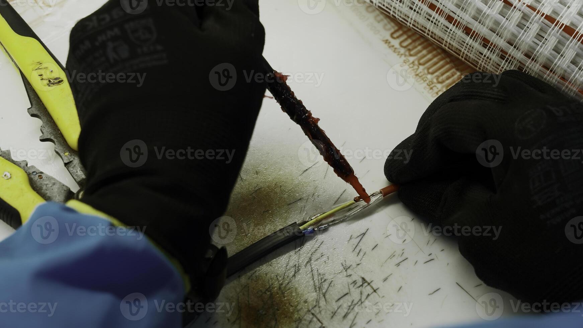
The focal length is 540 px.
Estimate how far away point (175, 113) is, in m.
0.232
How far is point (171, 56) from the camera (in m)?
0.238
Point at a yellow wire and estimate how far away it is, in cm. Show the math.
Location: (326, 215)
Opposite edges: (300, 228), (354, 201)
Size in the image = sqrt((354 - 300)^2 + (228 - 201)^2) = 60 px
Real size: about 3.5 cm
Depth = focal length * real size / size in the image = 540 * 3.5 / 60 = 31.5 cm
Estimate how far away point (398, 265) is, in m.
0.307
